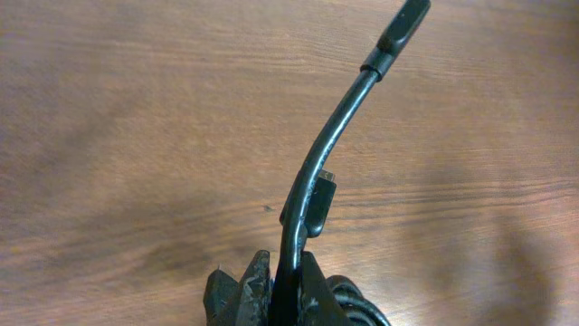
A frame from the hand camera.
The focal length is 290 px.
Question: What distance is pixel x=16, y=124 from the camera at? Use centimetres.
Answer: 20.3 cm

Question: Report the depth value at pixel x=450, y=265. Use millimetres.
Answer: 273 mm

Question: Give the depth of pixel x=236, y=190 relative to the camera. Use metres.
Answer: 0.235 m

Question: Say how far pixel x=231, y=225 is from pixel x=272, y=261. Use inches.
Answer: 1.6 in

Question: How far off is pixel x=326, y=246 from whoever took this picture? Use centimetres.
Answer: 24.1 cm

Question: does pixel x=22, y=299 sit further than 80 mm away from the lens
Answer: yep

